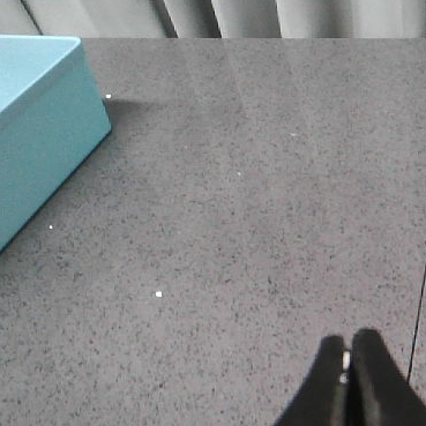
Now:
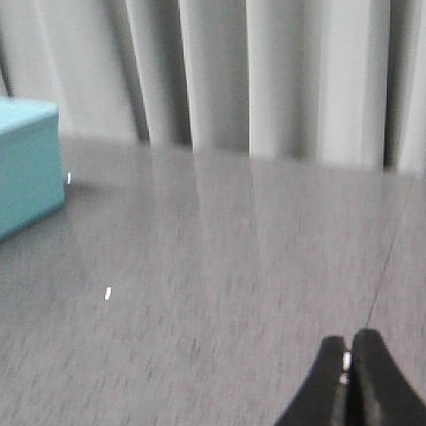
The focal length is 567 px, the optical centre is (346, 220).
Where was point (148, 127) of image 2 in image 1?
[172, 20]
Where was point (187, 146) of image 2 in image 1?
[217, 38]
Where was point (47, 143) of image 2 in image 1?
[80, 82]
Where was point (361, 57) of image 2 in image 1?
out of view
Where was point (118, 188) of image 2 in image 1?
[160, 104]
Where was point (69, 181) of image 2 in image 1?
[112, 102]
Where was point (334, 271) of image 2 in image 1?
[390, 182]
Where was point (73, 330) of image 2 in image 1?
[157, 278]
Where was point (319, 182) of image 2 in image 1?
[361, 67]
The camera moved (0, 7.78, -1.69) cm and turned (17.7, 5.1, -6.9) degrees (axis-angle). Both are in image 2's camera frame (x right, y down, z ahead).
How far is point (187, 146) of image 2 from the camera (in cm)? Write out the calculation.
In image 1: (217, 38)
Lens distortion: small
Without the rotation = (217, 38) rotated by (-17.7, -5.1, 6.9) degrees = (183, 200)
Disparity in y = 200 - 146 = 54 px
Pixels from centre = 200 - 220 = -20 px
Depth = (focal length * move down - pixels from centre * move ahead) / disparity = (567 * 7.78 - (-20) * (-1.69)) / 54 = (4411.26 - 33.8) / 54 = 4377.46 / 54 = 81.1 cm
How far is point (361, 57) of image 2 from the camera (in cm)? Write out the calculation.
In image 1: out of view, so can't triangulate
Depth by eye ≈ 67.8 cm
